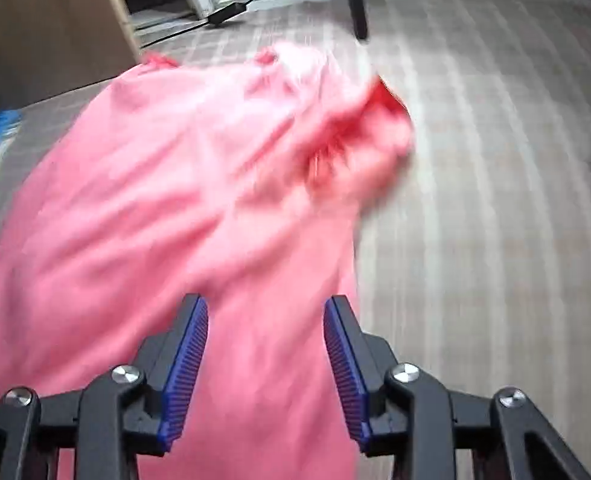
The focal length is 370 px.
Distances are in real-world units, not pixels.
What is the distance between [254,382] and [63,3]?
56.3cm

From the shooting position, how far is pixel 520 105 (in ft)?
1.037

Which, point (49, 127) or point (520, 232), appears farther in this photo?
point (49, 127)

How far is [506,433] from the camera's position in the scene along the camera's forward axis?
2.34 inches

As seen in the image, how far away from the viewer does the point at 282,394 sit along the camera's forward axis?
241 millimetres

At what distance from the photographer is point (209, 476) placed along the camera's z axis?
21.3 cm

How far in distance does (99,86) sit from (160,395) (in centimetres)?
58.0

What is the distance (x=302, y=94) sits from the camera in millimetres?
363

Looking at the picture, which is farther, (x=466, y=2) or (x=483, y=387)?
(x=466, y=2)

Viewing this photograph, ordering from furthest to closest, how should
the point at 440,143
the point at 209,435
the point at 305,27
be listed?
1. the point at 305,27
2. the point at 440,143
3. the point at 209,435

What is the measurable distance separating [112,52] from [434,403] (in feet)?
1.922

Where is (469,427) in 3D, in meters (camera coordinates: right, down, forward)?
(0.039, 0.041, 0.068)

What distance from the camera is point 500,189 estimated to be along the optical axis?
11.26 inches

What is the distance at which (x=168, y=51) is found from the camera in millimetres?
486

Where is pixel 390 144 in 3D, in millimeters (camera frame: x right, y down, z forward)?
(85, -83, 315)

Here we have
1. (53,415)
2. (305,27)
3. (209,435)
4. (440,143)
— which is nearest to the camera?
(53,415)

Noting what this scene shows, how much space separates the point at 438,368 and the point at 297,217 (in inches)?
6.32

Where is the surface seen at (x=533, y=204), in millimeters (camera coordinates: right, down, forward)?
(206, -25, 273)

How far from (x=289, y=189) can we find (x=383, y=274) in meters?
0.107

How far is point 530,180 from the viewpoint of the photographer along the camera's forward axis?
282 mm

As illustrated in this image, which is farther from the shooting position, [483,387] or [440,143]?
[440,143]

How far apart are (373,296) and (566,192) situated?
0.204 metres

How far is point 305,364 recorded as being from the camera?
0.249m
